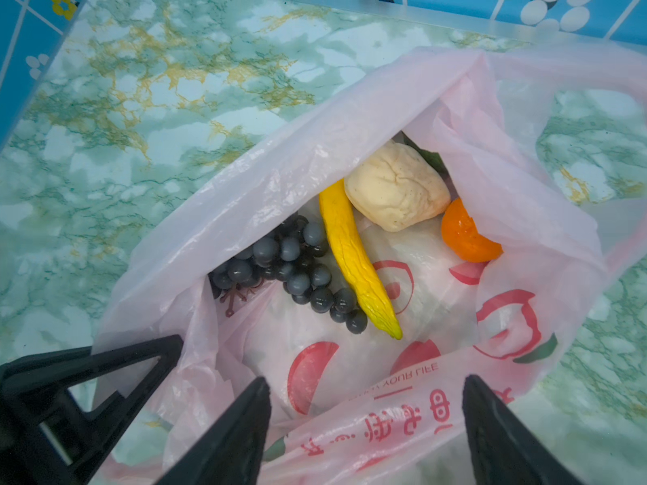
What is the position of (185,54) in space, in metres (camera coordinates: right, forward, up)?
(-0.160, 0.346, 0.210)

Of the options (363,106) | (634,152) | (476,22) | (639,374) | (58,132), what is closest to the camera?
(363,106)

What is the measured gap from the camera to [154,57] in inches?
14.02

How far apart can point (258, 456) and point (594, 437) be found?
0.25m

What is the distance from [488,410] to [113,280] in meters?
0.35

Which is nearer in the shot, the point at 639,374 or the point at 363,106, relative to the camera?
the point at 363,106

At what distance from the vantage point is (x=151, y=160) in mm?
329

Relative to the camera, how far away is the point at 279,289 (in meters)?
0.27

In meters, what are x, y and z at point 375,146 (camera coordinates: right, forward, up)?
(0.028, 0.138, 0.047)

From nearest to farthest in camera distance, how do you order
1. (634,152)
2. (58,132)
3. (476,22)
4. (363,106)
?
(363,106) → (634,152) → (476,22) → (58,132)

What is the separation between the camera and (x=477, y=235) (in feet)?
0.64

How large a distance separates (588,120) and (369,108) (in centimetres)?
24.0

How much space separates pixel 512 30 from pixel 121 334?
17.04 inches

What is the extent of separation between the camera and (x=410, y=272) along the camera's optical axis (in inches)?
9.27

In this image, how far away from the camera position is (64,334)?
1.032 ft

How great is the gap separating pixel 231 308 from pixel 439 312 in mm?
187

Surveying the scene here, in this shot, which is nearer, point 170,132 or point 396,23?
point 396,23

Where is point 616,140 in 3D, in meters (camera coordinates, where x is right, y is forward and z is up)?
(0.265, 0.206, 0.088)

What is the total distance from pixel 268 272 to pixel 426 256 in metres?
0.14

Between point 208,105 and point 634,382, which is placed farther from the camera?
point 208,105

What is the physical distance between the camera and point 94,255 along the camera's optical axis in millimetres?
324

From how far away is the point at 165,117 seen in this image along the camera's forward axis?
33.5 centimetres

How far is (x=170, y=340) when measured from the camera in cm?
21.5
